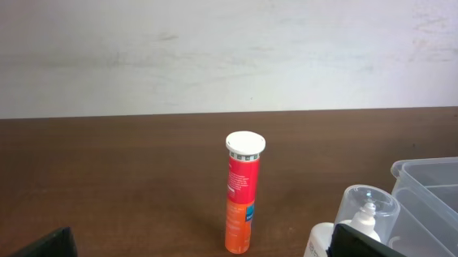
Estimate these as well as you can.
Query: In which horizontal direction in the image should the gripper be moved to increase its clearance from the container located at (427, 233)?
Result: left
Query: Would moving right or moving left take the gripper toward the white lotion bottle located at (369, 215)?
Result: right
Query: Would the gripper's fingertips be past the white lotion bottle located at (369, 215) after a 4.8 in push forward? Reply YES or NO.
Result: YES
